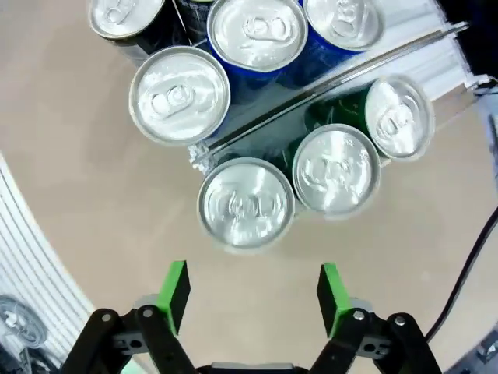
Can I get the width of the green can at pixel (247, 202) (millimetres)? Leave out the unit.
=> 51
Range to the green can at pixel (247, 202) (millimetres)? Leave out the unit.
=> 148
